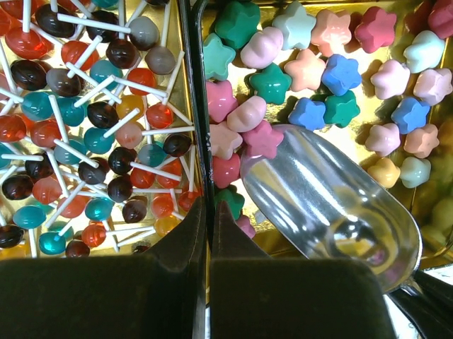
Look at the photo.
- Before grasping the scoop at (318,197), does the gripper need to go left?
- No
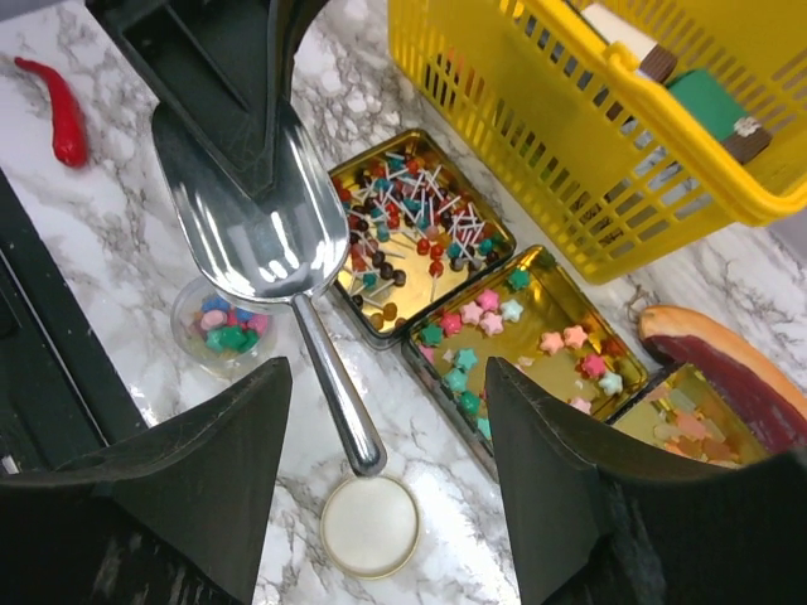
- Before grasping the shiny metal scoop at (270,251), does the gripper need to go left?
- Yes
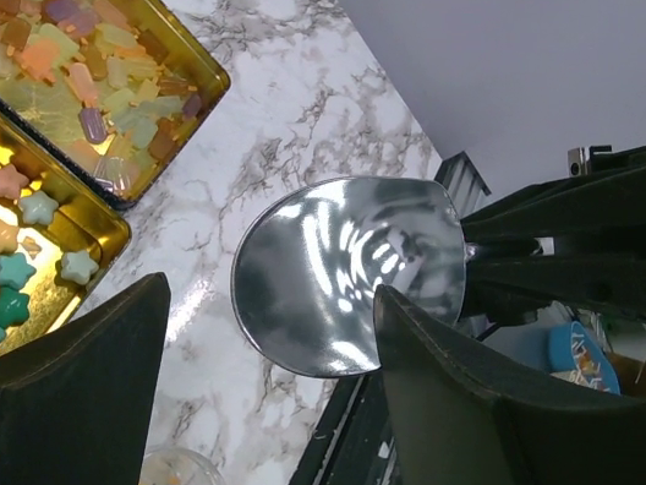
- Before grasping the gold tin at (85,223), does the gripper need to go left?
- Yes
